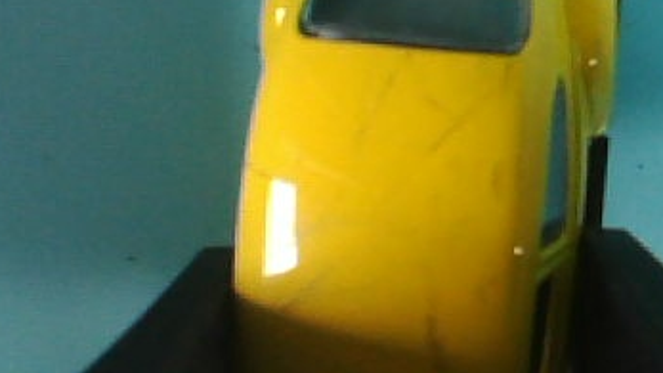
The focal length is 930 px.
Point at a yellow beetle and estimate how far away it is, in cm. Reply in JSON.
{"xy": [440, 33], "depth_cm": 9.7}
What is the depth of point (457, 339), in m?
0.094
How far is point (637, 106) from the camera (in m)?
0.147
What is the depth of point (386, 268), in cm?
9.4
